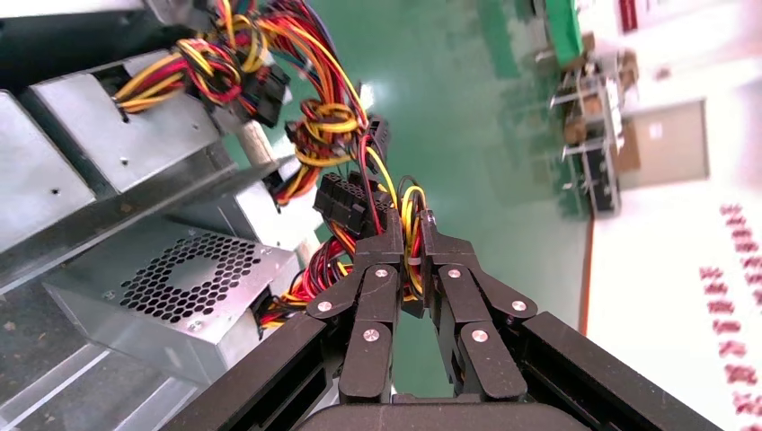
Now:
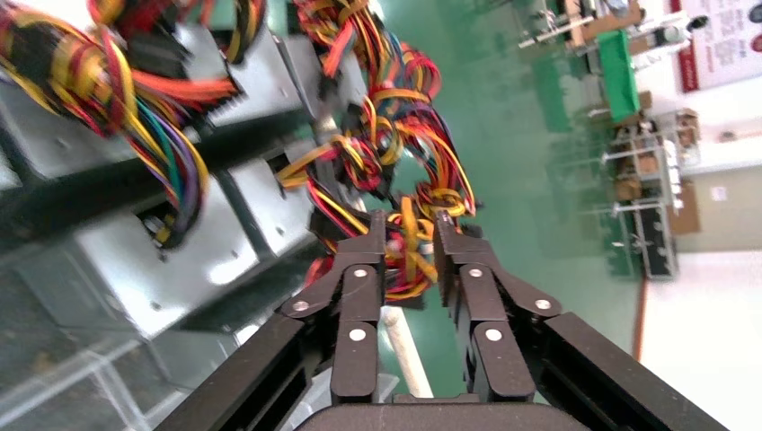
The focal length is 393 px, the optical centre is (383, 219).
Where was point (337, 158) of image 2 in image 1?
[184, 66]
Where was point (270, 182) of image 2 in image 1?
[99, 101]
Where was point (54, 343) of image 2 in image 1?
out of view
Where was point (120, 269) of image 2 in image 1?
out of view
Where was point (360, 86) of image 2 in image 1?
out of view
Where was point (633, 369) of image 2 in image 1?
on the gripper
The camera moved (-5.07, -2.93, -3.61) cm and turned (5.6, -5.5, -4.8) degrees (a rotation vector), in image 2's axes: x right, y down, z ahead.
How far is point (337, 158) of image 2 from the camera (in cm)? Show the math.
Match in image 1: (184, 66)
Lens distortion: small
Corrected for the turn = (184, 66) rotated by (-5.6, 5.5, 4.8) degrees = (246, 101)
Shift in x = 246 − 337 = -91 px
Pixels from centre = 246 − 383 = -137 px
Depth = (focal length × move right − pixels from centre × move ahead) / shift = (393 × (-5.07) − (-137) × (-3.61)) / (-91) = (-1992.51 − 494.57) / (-91) = -2487.08 / (-91) = 27.3 cm
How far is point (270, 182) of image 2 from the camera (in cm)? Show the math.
Match in image 1: (99, 101)
Lens distortion: small
Corrected for the turn = (99, 101) rotated by (-5.6, 5.5, 4.8) degrees = (167, 128)
Shift in x = 167 − 270 = -103 px
Pixels from centre = 167 − 383 = -216 px
Depth = (focal length × move right − pixels from centre × move ahead) / shift = (393 × (-5.07) − (-216) × (-3.61)) / (-103) = (-1992.51 − 779.76) / (-103) = -2772.27 / (-103) = 26.9 cm
